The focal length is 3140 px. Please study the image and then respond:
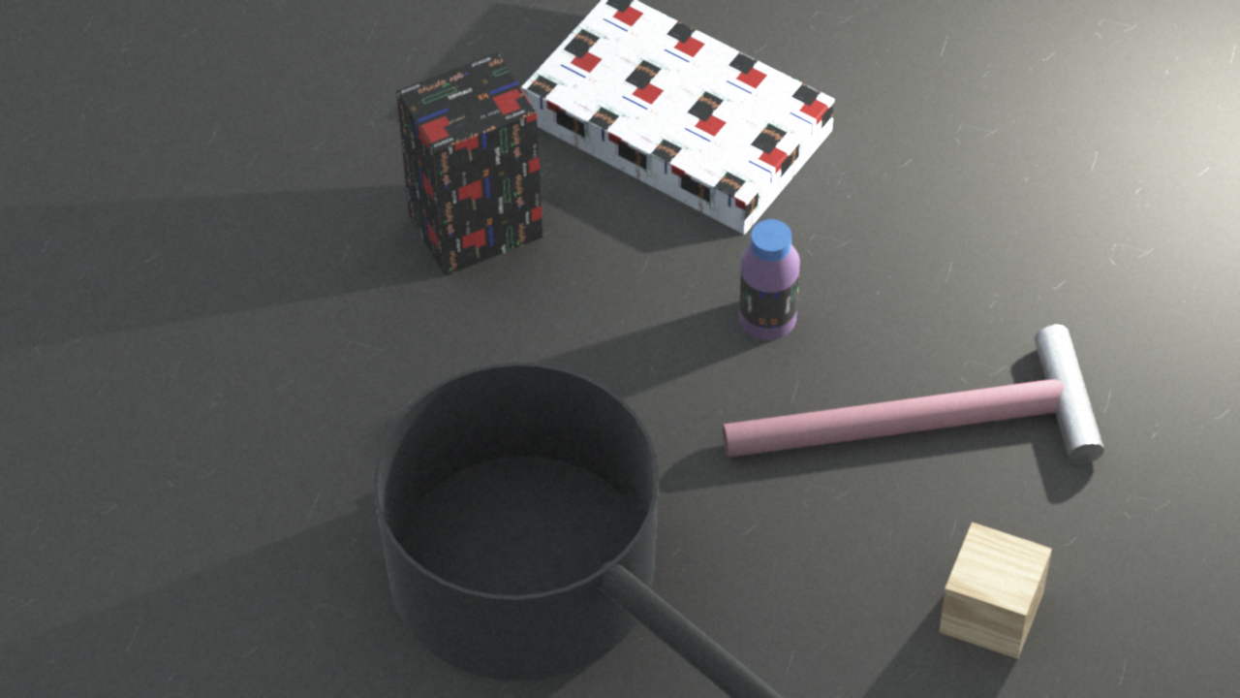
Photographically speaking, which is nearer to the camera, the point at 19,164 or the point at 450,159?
the point at 450,159

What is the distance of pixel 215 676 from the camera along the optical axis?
224.2 centimetres

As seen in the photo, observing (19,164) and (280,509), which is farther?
(19,164)

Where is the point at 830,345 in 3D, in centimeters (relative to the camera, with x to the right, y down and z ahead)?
(16.1, -0.3, 241.0)

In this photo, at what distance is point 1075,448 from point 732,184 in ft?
1.133

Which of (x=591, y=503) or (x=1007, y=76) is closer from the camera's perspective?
(x=591, y=503)

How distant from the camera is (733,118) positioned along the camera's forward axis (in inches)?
98.17

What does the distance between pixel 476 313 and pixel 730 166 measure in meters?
0.232

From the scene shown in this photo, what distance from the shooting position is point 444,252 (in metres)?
2.429

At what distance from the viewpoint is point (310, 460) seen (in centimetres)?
235.2

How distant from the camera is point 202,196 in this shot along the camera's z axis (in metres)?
2.503

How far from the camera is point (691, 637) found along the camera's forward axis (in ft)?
6.907

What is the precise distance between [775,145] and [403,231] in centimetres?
30.1

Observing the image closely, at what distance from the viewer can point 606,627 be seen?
2.220 m

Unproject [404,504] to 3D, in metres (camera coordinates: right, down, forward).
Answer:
(-0.158, 0.114, 2.299)

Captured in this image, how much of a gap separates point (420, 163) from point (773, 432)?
13.27 inches

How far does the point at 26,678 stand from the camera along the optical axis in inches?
88.31
